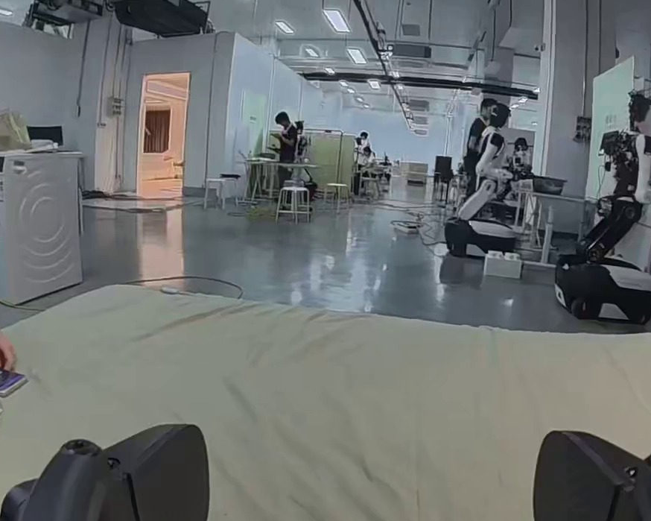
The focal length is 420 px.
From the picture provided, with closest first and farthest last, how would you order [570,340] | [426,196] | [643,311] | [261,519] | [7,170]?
[261,519] < [570,340] < [7,170] < [643,311] < [426,196]

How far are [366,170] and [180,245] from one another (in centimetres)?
366.2

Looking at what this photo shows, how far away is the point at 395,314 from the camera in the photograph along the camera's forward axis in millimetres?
2492

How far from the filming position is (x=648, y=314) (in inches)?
87.30

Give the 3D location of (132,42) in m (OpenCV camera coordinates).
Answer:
(-3.651, -3.916, 6.634)

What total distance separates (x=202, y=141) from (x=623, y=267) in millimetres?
6373

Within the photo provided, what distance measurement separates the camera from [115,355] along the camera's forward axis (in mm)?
750

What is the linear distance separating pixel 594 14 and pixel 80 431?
22.601 ft

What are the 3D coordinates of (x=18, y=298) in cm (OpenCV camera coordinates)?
(-177.6, 22.4, 203.6)

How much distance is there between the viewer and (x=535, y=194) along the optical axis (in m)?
3.592

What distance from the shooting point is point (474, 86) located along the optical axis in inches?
248.84

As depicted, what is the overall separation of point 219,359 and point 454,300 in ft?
7.436

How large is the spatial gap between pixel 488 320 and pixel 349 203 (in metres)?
4.644

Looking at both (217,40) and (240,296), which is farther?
(217,40)

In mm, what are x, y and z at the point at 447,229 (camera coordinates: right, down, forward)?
(1195, -301, 4030)

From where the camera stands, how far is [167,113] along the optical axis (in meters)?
7.047

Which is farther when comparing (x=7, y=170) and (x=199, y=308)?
(x=7, y=170)

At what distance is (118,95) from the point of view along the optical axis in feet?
21.848

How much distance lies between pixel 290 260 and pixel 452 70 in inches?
204.31

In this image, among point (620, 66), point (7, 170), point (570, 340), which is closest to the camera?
point (570, 340)

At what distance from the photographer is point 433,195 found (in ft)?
20.714

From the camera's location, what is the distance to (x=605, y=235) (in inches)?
92.47

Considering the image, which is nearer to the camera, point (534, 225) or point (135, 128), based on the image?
point (534, 225)
